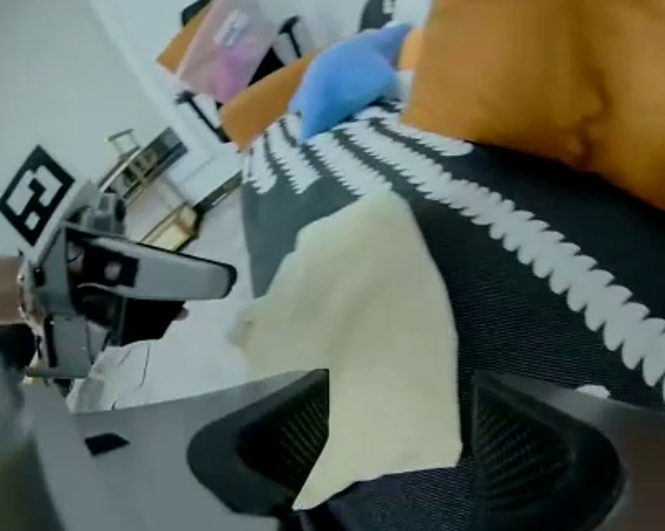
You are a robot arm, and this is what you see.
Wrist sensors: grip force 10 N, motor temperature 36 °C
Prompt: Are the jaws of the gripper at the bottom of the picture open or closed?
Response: Open

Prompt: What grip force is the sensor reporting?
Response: 10 N

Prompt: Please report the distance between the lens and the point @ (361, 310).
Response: I'd say 19.6 cm.

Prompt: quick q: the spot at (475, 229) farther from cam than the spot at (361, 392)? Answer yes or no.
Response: yes

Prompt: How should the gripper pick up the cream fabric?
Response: Pinch a loose edge or fold of it gently between the jaws and lift slowly so it doesn't snag.

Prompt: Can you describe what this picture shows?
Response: A gripper reaches towards a cream piece of fabric on a dark surface with a white pattern, with orange and blue soft items behind it and another gripper with a black and white marker on the left.

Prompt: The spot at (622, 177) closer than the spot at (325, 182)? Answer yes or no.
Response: yes

